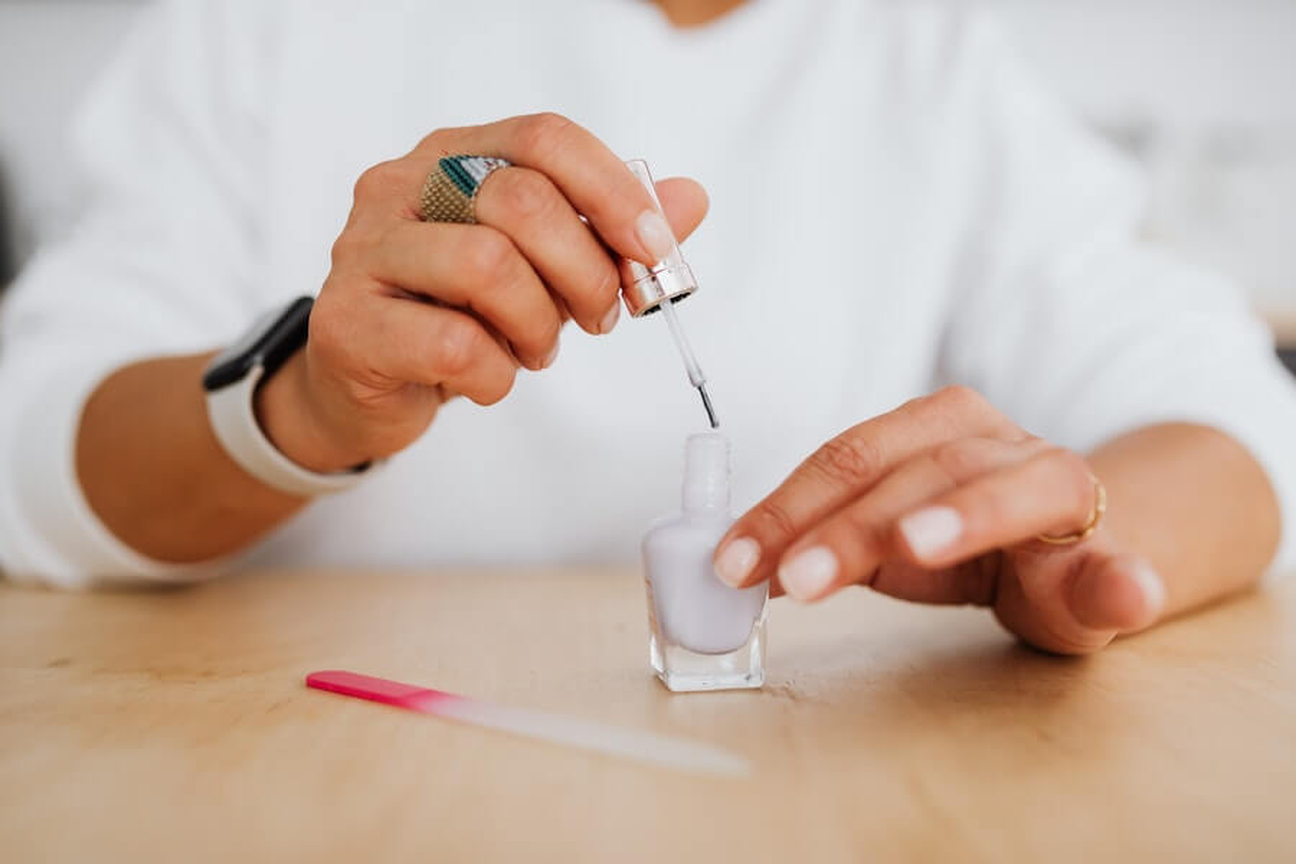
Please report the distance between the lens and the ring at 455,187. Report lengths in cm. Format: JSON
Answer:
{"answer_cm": 41.2}
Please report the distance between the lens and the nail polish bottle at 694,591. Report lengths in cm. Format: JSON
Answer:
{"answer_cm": 41.4}
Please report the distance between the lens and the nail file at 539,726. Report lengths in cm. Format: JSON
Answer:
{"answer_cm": 39.2}
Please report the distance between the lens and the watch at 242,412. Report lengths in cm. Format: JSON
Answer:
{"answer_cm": 51.1}
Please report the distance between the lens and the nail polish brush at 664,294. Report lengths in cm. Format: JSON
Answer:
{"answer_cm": 40.9}
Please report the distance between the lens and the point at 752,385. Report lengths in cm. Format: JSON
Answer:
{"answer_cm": 68.3}
